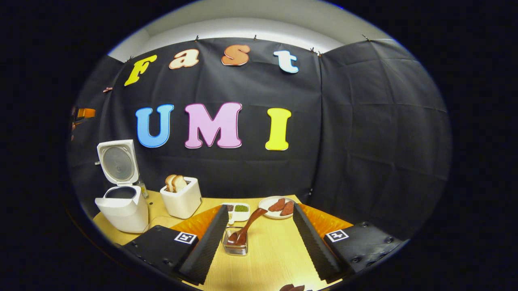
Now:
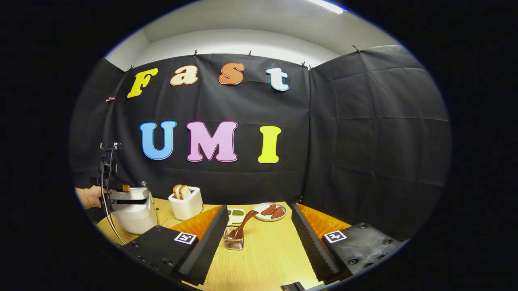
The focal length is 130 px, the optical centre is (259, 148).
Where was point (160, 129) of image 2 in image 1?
[156, 114]
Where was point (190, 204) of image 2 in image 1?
[185, 198]
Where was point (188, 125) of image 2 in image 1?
[187, 108]
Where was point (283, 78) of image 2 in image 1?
[292, 61]
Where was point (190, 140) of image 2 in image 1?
[188, 124]
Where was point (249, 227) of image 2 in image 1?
[255, 227]
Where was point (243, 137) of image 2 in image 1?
[248, 120]
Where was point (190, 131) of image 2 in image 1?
[188, 114]
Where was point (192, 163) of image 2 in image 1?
[191, 150]
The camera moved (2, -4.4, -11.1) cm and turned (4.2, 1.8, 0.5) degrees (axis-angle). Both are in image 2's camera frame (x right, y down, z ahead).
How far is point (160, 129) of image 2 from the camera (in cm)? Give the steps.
In image 1: (156, 114)
Lens distortion: too large to triangulate
Estimated depth ≈ 74.7 cm
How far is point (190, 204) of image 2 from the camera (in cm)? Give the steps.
In image 1: (185, 198)
Lens distortion: too large to triangulate
Estimated depth ≈ 53.1 cm
